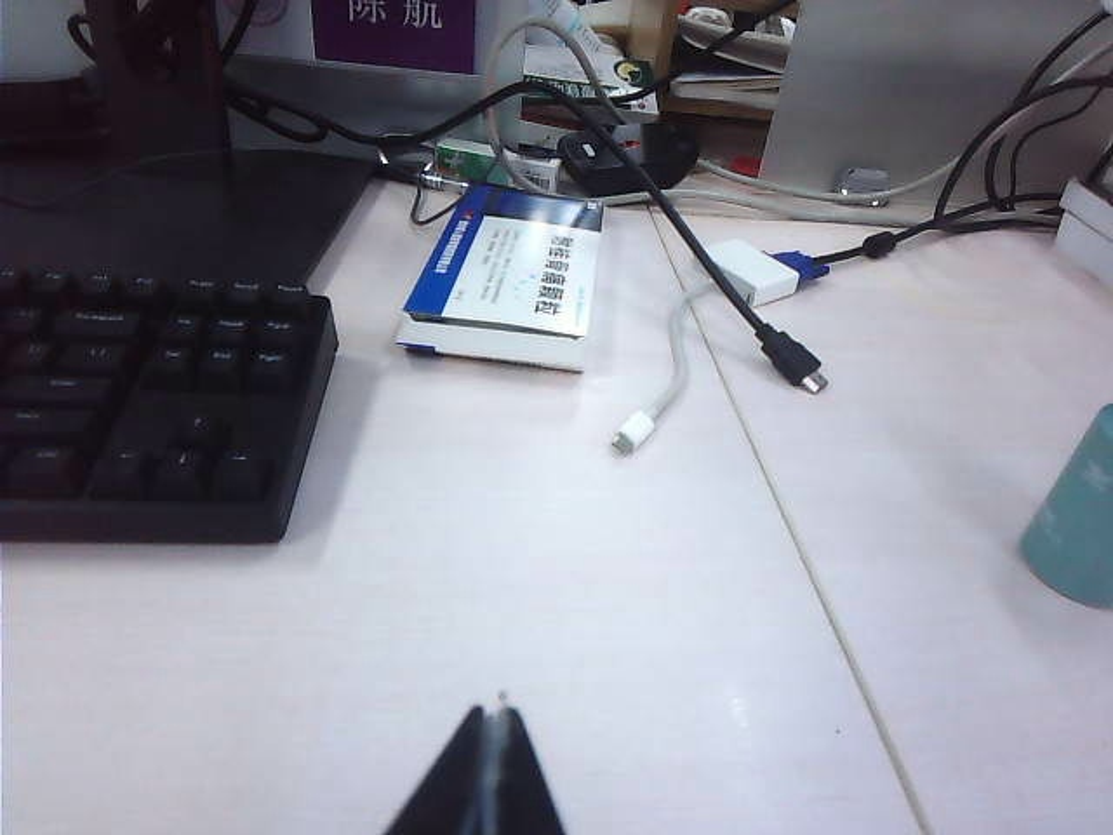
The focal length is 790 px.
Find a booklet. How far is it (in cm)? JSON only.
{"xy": [503, 280], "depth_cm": 44.4}
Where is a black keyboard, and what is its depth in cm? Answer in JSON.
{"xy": [150, 409], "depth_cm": 29.6}
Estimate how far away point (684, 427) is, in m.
0.380
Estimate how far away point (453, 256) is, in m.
0.460
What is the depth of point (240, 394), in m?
0.312
